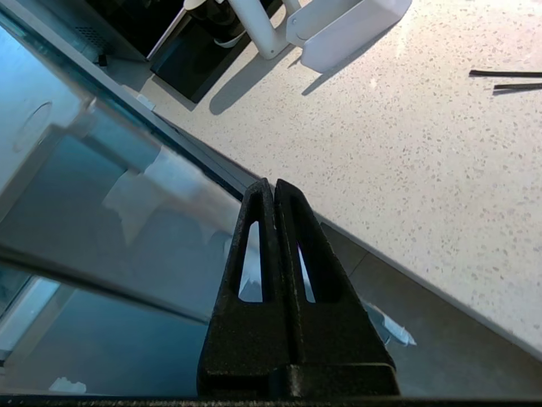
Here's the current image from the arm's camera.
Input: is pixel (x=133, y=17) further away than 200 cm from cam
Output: no
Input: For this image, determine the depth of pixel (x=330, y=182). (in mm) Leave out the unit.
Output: 455
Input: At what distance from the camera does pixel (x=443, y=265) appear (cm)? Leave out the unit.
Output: 33.7
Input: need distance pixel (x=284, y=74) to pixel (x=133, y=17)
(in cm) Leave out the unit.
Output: 53.8
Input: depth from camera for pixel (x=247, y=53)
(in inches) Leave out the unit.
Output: 28.8
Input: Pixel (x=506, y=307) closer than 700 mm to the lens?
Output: yes
